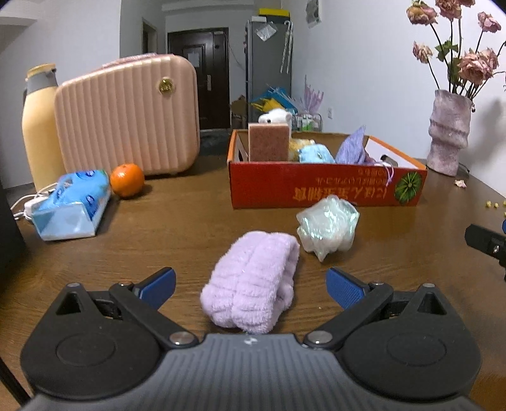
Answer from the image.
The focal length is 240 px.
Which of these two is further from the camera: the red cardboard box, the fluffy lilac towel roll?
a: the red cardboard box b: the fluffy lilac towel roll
a
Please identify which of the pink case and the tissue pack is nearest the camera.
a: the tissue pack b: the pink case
a
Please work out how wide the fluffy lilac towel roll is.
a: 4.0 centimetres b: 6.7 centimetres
b
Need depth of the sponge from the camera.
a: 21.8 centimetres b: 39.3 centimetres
b
